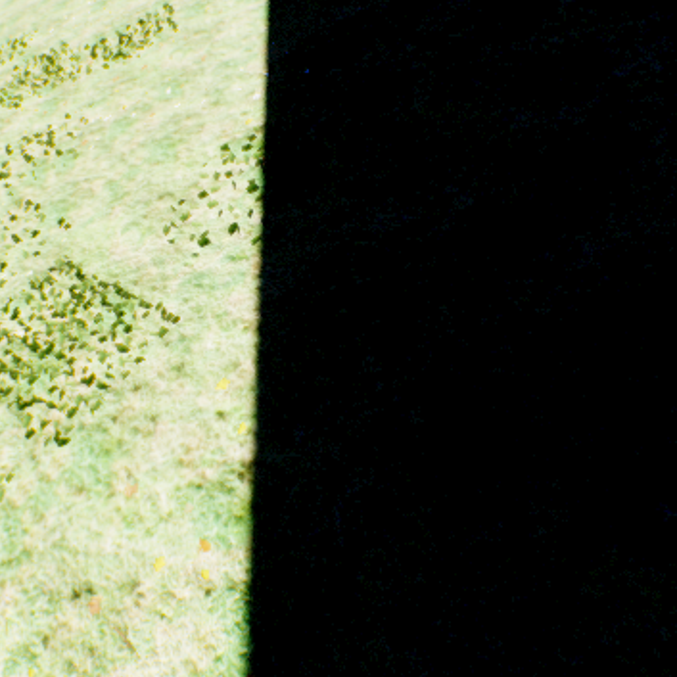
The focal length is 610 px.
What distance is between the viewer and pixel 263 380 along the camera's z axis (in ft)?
14.8

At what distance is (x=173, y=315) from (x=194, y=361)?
0.62 metres

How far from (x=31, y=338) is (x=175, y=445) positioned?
2371mm

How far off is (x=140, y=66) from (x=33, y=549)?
7390 mm

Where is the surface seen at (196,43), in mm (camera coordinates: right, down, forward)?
(-2175, -4470, 8605)

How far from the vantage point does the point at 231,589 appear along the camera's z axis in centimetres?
371

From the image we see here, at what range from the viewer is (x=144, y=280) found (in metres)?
5.65

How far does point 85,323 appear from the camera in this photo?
18.1 feet

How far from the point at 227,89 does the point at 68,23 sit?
23.0 feet

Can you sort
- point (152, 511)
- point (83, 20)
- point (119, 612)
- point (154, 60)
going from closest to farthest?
point (119, 612), point (152, 511), point (154, 60), point (83, 20)

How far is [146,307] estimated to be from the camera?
5382 millimetres

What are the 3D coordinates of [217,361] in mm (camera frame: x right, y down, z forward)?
(-976, 167, 4756)

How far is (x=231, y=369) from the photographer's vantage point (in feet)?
15.3

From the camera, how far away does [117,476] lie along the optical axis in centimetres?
443

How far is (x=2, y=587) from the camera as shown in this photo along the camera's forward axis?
4.19m

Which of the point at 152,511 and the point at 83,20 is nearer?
the point at 152,511

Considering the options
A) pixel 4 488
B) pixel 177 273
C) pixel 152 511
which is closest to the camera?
pixel 152 511

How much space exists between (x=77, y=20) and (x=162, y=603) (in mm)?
12187

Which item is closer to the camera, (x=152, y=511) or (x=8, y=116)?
(x=152, y=511)

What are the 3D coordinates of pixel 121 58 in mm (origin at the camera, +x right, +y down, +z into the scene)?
(-3640, -4660, 9339)

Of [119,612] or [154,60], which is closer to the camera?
[119,612]

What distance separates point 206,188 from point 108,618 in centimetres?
405

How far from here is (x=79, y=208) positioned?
6894mm
